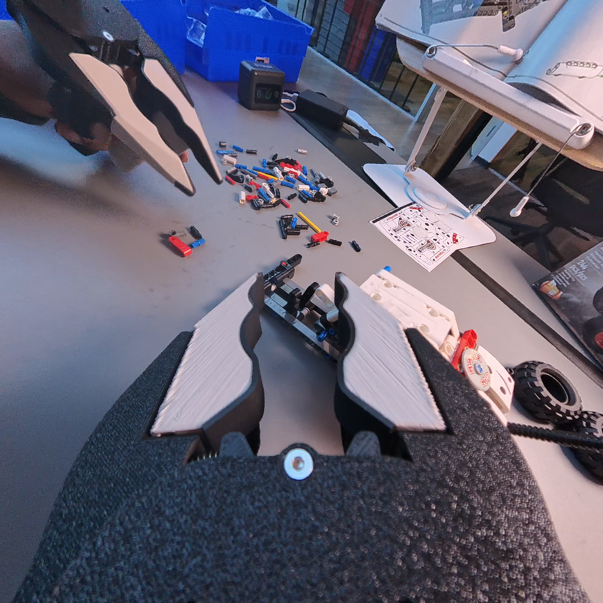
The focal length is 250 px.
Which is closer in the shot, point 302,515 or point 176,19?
point 302,515

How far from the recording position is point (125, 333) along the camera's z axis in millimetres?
184

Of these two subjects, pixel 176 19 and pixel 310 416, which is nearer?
pixel 310 416

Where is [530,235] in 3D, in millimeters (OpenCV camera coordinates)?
(1640, -476, 1814)

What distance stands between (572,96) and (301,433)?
413 mm

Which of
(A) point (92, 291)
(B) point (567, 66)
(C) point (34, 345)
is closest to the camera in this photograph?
(C) point (34, 345)

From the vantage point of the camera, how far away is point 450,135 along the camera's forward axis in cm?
210.0

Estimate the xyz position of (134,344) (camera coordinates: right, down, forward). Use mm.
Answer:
(-119, 31, 181)

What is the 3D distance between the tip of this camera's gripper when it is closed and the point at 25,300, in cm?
19.7

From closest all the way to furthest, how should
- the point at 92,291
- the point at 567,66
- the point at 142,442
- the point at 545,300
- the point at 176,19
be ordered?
1. the point at 142,442
2. the point at 92,291
3. the point at 567,66
4. the point at 545,300
5. the point at 176,19

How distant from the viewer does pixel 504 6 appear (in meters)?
0.28

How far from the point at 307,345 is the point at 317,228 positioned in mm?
159

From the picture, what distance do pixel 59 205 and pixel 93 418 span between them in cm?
20.4

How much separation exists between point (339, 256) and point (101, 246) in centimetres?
23.2

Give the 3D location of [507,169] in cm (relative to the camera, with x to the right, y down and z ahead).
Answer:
(254.1, -163.4, 312.3)

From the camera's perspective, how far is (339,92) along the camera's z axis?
3.25m

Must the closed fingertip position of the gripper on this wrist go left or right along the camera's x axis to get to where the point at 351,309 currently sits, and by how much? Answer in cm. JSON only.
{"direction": "right", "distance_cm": 2.1}

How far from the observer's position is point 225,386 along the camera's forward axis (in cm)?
7.2

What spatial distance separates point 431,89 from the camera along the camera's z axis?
10.367 ft

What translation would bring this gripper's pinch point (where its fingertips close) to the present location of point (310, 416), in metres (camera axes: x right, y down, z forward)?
(0.007, 0.098, 0.032)

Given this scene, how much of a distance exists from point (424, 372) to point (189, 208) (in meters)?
0.28

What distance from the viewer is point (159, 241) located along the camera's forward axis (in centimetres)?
24.0

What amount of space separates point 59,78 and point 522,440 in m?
0.44

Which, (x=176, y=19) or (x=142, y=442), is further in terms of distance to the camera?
(x=176, y=19)

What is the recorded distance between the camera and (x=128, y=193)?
0.871 ft

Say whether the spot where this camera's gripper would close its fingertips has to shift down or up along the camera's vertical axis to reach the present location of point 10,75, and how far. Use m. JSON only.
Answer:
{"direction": "up", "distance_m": 0.157}

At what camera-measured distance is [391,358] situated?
0.267 ft
